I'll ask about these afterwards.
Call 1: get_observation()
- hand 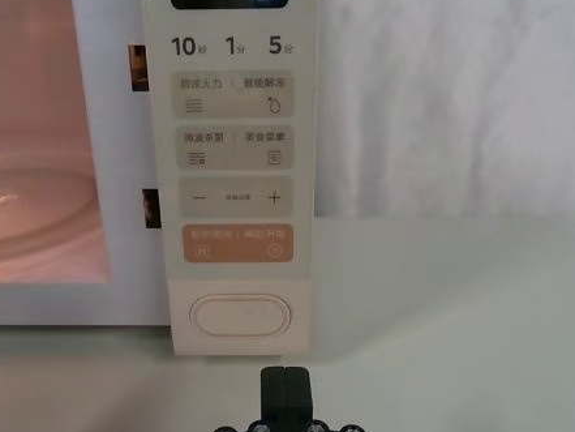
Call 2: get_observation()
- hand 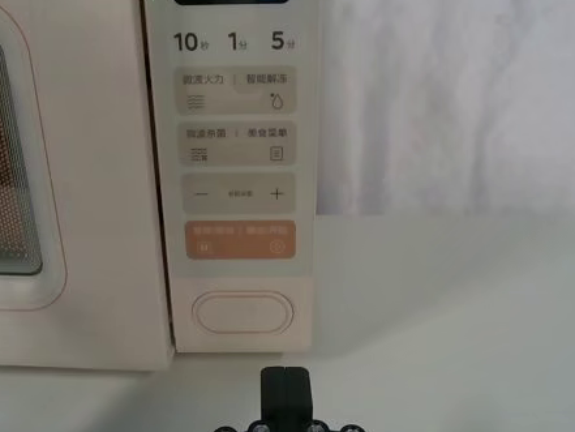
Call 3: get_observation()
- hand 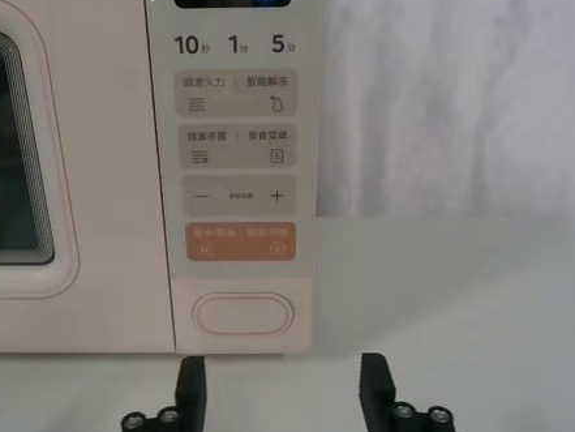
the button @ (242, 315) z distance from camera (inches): 11.5
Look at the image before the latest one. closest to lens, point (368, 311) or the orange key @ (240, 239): orange key @ (240, 239)
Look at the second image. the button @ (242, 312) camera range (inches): 11.4
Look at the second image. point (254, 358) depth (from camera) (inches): 12.6
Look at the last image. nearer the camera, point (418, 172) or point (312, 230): point (312, 230)
